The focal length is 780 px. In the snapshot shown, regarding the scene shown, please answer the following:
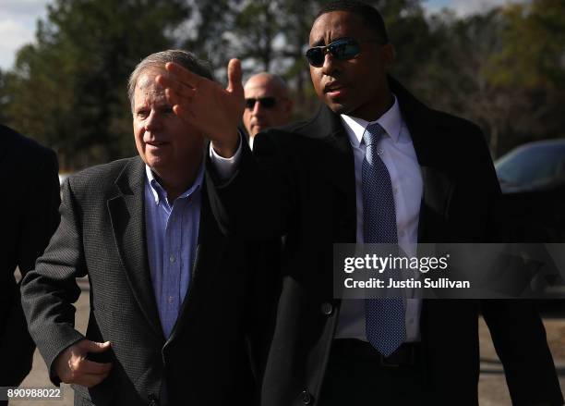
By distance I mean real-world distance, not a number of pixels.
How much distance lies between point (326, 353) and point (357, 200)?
48 cm

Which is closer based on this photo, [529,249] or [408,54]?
[529,249]

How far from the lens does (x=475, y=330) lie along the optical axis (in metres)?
2.49

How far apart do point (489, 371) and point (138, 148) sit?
430 cm

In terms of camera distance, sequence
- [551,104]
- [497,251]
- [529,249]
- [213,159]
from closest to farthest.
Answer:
[213,159], [497,251], [529,249], [551,104]

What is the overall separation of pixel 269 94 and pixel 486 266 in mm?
3511

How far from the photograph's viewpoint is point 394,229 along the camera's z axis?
2.42m

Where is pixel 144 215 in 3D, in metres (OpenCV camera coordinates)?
(-0.45, 0.04, 2.54)

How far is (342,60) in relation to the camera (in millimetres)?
2521

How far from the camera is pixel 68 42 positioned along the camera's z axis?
4612cm

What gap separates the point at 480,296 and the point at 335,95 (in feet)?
2.67

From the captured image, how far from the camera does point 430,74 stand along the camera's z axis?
116ft

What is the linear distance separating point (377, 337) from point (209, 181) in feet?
2.31

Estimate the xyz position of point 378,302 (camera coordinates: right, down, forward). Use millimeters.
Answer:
(298, 308, 2410)

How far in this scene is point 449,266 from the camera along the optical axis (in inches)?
98.3

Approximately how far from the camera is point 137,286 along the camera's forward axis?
2.44 m

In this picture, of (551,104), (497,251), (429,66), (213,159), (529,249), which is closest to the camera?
(213,159)

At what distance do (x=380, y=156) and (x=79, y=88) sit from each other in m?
42.6

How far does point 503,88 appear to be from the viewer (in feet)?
104

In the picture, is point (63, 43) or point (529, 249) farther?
point (63, 43)

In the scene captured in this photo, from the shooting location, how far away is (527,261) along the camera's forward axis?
291 centimetres

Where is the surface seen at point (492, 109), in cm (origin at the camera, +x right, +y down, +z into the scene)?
(850, -377, 3156)

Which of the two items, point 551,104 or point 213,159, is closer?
point 213,159
